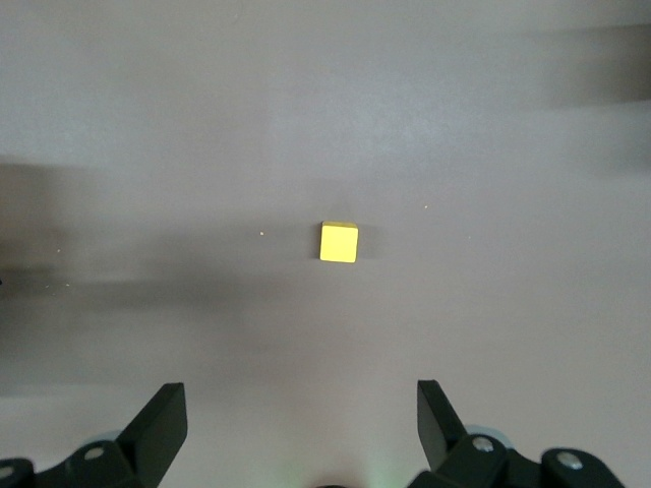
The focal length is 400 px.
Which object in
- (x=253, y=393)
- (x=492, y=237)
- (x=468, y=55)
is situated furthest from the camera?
(x=253, y=393)

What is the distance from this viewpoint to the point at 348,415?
2.144 feet

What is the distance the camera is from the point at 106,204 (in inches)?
22.90

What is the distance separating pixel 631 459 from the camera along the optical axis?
667 millimetres

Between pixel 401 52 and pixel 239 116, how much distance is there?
0.240 metres

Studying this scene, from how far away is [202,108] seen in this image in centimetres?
55.2

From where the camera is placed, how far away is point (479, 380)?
63.8 centimetres

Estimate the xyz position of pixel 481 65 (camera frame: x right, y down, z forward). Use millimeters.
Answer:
(211, -248, 537)

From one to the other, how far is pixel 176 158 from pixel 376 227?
30.8 cm

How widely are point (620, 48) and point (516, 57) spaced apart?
141mm

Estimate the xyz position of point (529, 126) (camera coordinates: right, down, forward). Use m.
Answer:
(0.286, -0.169, 0.554)

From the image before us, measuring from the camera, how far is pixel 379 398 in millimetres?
646

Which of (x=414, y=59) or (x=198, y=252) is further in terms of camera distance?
(x=198, y=252)

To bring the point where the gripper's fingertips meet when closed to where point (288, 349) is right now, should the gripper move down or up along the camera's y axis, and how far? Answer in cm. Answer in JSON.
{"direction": "down", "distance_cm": 10.6}

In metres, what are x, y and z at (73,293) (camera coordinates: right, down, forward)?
(-0.398, 0.075, 0.611)

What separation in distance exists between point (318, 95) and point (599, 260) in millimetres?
488

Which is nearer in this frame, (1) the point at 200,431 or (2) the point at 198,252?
(2) the point at 198,252

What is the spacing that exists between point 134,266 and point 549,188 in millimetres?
633

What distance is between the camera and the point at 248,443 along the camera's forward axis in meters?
0.666

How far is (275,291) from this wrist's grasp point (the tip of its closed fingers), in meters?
0.450

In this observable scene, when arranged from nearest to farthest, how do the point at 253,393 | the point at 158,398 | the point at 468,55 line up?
the point at 158,398
the point at 468,55
the point at 253,393

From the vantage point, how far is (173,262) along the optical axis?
0.600 m

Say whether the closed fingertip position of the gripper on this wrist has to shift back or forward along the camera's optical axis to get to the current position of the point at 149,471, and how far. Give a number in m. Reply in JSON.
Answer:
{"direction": "back", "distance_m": 0.046}

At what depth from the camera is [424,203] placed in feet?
1.897

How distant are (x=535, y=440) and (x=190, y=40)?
82.6 centimetres

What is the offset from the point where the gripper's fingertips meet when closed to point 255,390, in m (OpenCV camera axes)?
(-0.108, 0.179, 0.481)
